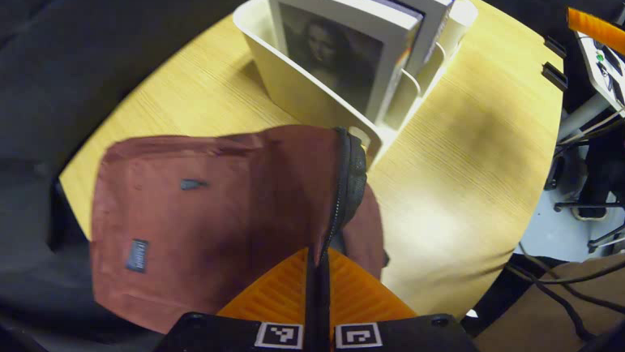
Range to the spot at 376,160?
38.1 cm.
Check whether the distance from the camera to the spot at 250,245 is below 13 cm.
No.
what is distance of the spot at 478,51 to the camera
45.1 cm.
Give me the depth of the spot at 164,32.
35.9 cm.
The spot at 278,340 is less than 3 cm from camera, true?
No.
the spot at 520,195 further than 28 cm from cam
Yes.
How far from the camera would you say the spot at 190,42 is?
46.3 cm.
